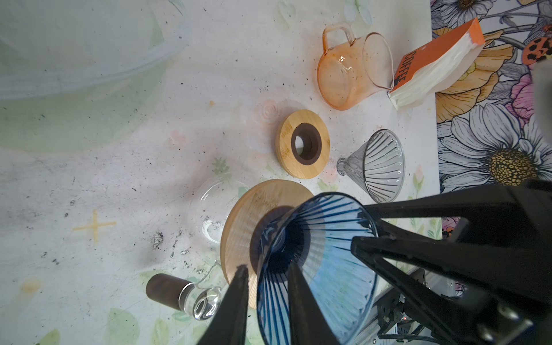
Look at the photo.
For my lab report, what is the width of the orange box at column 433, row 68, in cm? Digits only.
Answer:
10.9
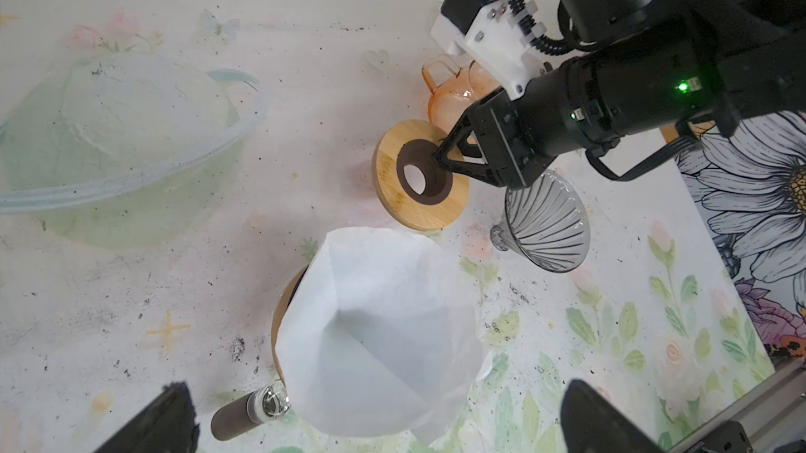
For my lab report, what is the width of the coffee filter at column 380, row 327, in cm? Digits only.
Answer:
10.7
